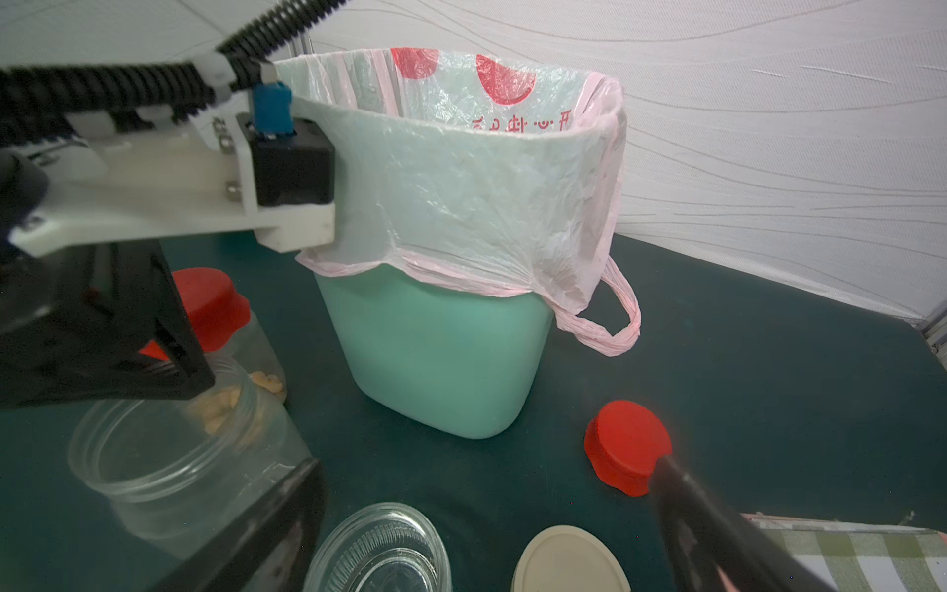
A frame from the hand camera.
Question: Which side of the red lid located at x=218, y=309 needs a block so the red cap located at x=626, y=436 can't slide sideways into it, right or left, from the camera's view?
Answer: Right.

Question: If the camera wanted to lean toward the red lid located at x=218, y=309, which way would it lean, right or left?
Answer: Left.

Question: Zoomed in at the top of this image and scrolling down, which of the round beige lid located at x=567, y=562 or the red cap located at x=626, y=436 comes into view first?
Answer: The red cap.

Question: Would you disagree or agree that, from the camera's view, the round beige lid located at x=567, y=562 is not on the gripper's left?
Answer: Agree.

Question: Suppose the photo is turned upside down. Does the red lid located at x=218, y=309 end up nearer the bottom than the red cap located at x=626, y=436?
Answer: Yes.

